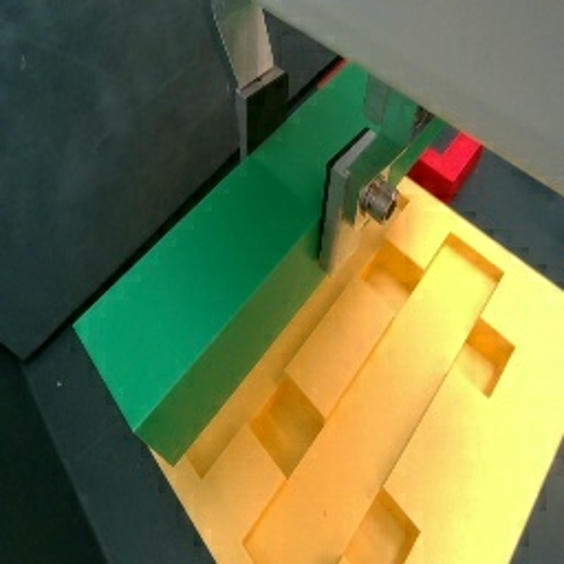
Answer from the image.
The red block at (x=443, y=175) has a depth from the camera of 29.6 cm.
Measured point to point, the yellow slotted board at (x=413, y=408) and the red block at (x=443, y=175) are 16.8 cm apart.
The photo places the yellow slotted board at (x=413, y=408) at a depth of 20.5 cm.
